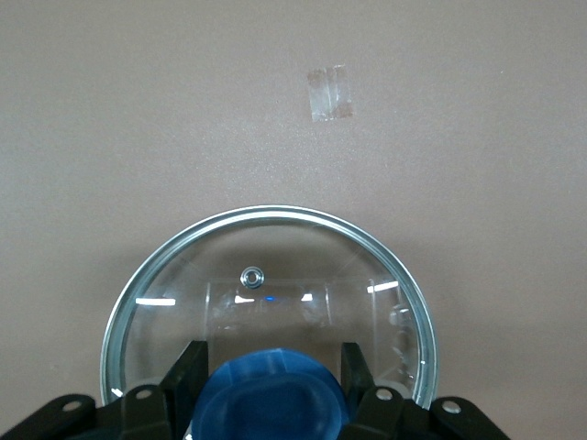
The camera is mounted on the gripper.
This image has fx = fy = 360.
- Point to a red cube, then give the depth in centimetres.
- No red cube in view, so I can't say.
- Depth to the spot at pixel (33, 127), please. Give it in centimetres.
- The depth of the spot at pixel (33, 127) is 19.9 cm.
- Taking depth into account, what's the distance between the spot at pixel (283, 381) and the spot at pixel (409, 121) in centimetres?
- distance from the spot at pixel (283, 381) to the spot at pixel (409, 121) is roughly 15.6 cm
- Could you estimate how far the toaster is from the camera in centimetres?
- This photo doesn't show any toaster.
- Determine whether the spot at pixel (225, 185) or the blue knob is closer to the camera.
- Between the spot at pixel (225, 185) and the blue knob, the one that comes first in depth is the blue knob.
